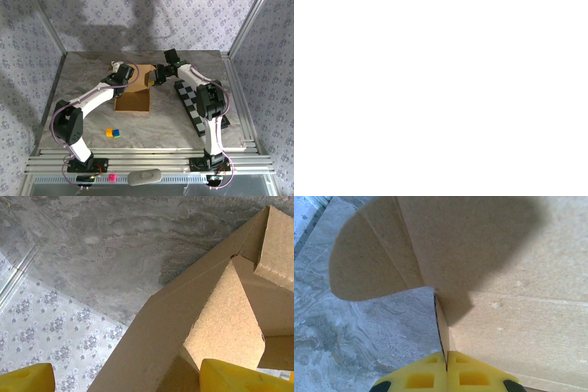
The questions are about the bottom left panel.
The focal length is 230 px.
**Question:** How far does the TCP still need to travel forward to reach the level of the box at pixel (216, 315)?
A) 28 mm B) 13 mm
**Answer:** A)

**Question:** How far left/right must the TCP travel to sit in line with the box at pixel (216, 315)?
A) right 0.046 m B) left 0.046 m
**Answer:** A)

